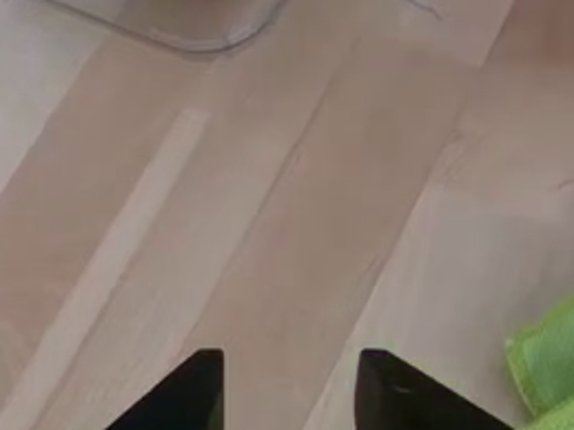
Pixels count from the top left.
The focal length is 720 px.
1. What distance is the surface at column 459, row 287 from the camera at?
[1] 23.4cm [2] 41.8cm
1
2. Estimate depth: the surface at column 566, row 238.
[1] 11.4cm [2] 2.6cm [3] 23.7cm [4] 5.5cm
3
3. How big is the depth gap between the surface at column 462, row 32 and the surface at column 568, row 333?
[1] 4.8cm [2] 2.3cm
1
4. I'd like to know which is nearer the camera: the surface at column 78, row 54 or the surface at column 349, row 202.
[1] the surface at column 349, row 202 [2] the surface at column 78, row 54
1
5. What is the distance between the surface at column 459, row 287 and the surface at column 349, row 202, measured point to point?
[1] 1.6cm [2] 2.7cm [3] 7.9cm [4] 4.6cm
4
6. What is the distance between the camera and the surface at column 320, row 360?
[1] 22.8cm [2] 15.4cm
1
